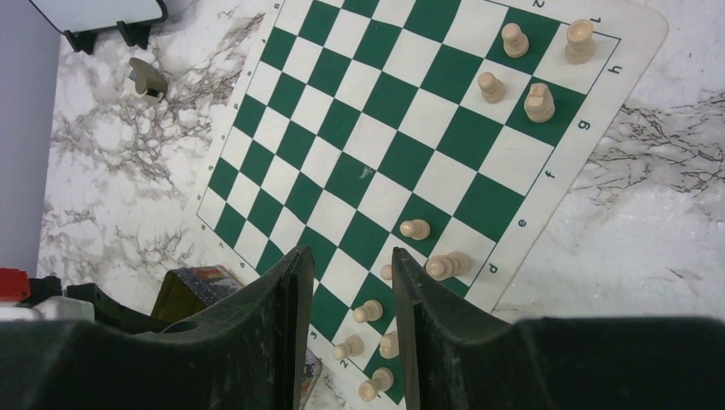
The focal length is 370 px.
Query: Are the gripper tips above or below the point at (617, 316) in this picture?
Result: Above.
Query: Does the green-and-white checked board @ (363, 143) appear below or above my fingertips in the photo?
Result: Above.
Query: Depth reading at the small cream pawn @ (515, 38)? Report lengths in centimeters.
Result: 23.6 cm.
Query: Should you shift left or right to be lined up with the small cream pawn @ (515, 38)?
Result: Right.
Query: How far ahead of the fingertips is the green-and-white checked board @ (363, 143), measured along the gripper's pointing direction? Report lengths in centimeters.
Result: 16.3 cm.
